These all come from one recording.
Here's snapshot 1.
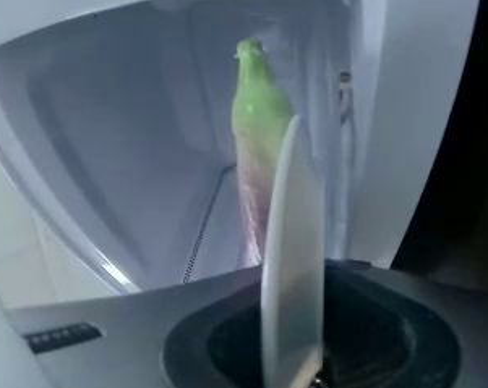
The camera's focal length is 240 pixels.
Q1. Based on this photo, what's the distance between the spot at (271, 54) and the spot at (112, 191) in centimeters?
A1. 25.2

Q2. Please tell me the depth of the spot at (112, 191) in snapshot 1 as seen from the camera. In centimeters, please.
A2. 19.9

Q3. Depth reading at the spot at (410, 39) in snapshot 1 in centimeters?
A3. 4.9

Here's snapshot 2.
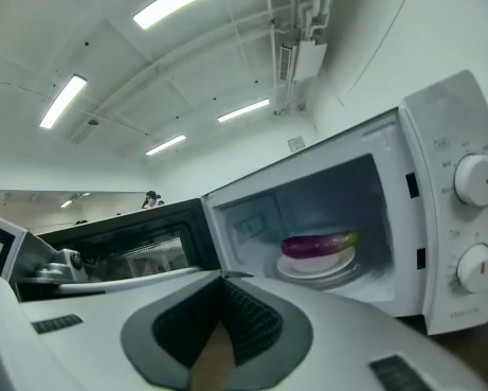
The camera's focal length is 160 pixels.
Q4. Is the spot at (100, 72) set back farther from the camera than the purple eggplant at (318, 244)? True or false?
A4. True.

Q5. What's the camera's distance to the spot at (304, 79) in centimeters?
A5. 258.5

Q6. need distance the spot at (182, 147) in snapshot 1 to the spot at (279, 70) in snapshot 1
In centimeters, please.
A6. 17.0

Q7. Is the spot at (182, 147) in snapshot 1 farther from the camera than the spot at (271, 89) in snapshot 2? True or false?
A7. False.

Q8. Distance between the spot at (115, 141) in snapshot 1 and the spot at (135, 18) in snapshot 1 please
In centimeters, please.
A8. 10.8

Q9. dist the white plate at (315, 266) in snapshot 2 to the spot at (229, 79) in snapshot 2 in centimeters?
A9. 353.8

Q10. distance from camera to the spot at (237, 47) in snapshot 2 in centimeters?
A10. 207.6

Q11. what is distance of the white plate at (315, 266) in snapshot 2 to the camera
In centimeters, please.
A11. 27.0

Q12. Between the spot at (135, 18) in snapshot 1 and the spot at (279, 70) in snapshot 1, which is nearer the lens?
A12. spot at (135, 18) in snapshot 1

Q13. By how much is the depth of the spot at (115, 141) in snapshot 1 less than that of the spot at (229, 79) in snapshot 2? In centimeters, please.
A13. 258.9

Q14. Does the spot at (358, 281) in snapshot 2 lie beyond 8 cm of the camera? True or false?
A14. True.

